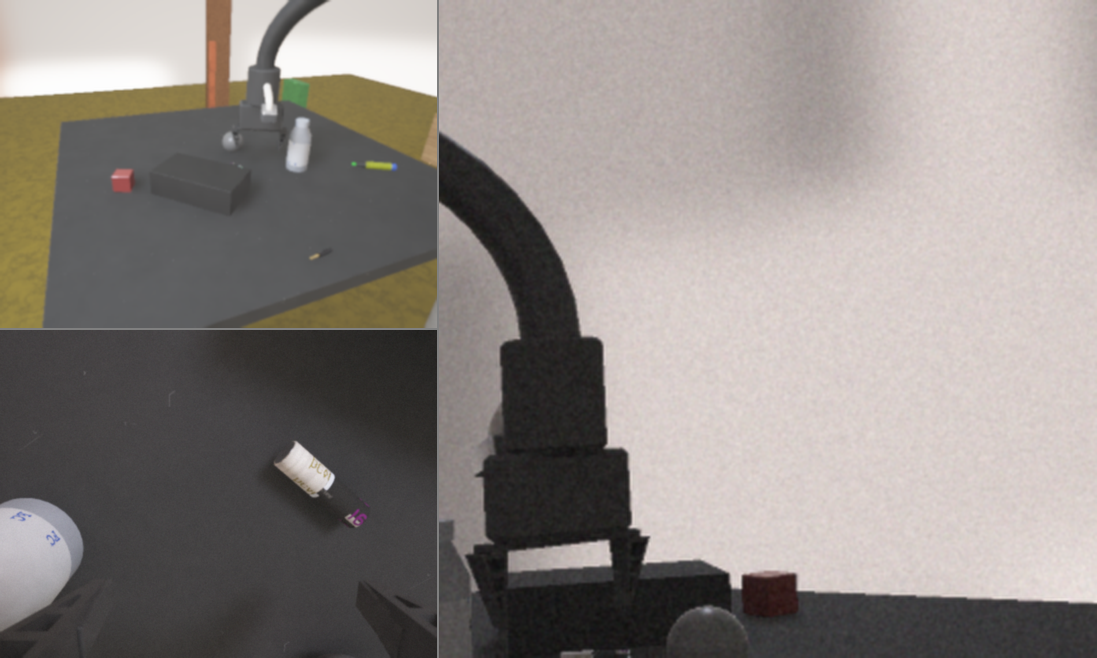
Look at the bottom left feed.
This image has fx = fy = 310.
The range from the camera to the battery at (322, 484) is 6 inches.
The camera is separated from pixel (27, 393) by 5 inches.
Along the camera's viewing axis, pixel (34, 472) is 6 inches out.
